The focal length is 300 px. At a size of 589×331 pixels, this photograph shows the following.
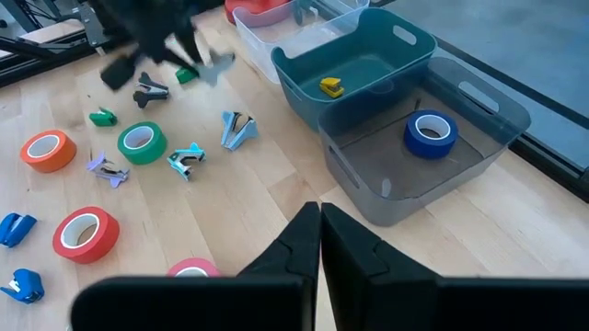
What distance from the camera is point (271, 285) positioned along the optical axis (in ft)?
0.109

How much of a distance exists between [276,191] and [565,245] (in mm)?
317

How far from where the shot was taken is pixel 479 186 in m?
0.357

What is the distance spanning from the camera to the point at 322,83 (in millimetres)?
463

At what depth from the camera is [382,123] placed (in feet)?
1.384

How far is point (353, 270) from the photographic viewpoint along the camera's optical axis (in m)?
0.066

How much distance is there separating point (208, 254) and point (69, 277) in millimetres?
161

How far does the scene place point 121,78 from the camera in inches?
14.78

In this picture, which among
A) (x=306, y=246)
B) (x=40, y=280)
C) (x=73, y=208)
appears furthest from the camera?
(x=73, y=208)

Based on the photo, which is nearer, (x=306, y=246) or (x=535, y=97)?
(x=306, y=246)

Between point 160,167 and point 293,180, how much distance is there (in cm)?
18.9

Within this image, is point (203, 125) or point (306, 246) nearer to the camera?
point (306, 246)

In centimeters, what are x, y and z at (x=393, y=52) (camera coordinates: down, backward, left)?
(-17.7, -47.5, -15.8)

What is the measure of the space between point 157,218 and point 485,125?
43.3cm

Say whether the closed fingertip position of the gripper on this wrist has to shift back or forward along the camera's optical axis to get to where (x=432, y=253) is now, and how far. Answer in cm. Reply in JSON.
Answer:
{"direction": "forward", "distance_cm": 20.8}

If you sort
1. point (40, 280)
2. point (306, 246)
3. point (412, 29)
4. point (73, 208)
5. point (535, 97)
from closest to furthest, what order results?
point (306, 246) → point (40, 280) → point (73, 208) → point (412, 29) → point (535, 97)

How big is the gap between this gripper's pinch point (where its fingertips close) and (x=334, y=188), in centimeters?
26.8

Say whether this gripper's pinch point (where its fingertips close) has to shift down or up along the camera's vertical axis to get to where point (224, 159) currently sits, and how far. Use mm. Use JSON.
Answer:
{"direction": "up", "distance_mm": 25}

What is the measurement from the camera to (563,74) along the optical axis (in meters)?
1.583

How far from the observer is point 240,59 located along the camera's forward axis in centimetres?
55.1

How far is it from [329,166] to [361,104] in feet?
0.292

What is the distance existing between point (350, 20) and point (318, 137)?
0.202m

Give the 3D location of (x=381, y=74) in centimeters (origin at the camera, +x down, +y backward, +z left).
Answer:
(-14.6, -48.3, -14.1)

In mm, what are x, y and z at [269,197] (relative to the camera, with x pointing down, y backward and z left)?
(41, -375, 31)

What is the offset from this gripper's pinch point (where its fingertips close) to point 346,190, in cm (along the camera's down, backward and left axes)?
(1.4, -25.0, -5.2)

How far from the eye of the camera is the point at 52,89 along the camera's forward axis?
21.66 inches
